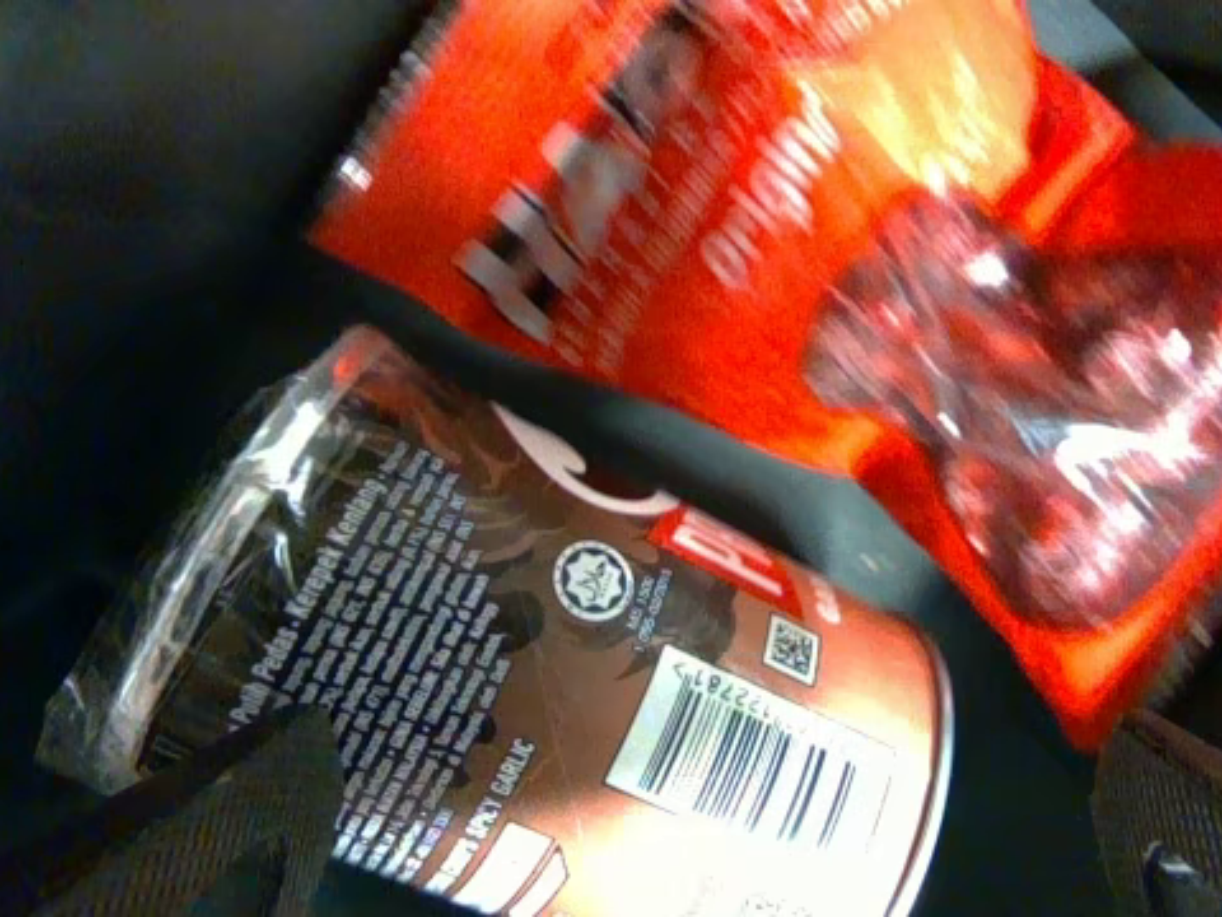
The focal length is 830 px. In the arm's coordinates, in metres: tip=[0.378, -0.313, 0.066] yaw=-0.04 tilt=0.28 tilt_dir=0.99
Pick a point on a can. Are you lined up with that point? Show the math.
Can: at (640, 724)
Going straight down, the gripper lands at: (690, 701)
Offset right in the image ≈ -0.007 m
Offset up in the image ≈ -0.002 m
Image right, in the arm's axes = (cos(yaw), sin(yaw)) = (cos(-0.04), sin(-0.04)) = (0.999, -0.040)
Image up, in the arm's axes = (-sin(yaw), cos(yaw)) = (0.040, 0.999)
Move = offset right × image right + offset up × image up = -0.007 × (0.999, -0.040) + (-0.002) × (0.040, 0.999) = (-0.007, -0.002) m
Target = tip + move = (0.378, -0.313) + (-0.007, -0.002) = (0.371, -0.315) m
Length of the move = √((-0.007)² + (-0.002)²) = 0.007 m
Lined up (within 0.02 m)? 0.007 < 0.02, so yes
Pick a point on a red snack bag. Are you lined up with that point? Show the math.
Red snack bag: at (793, 212)
Going straight down, the gripper lands at: (690, 701)
Offset right in the image ≈ 0.015 m
Offset up in the image ≈ 0.062 m
Image right, in the arm's axes = (cos(yaw), sin(yaw)) = (cos(-0.04), sin(-0.04)) = (0.999, -0.040)
Image up, in the arm's axes = (-sin(yaw), cos(yaw)) = (0.040, 0.999)
Move = offset right × image right + offset up × image up = 0.015 × (0.999, -0.040) + 0.062 × (0.040, 0.999) = (0.017, 0.061) m
Target = tip + move = (0.378, -0.313) + (0.017, 0.061) = (0.395, -0.252) m
Length of the move = √(0.017² + 0.061²) = 0.063 m
Lined up (within 0.02 m)? 0.063 ≥ 0.02, so no
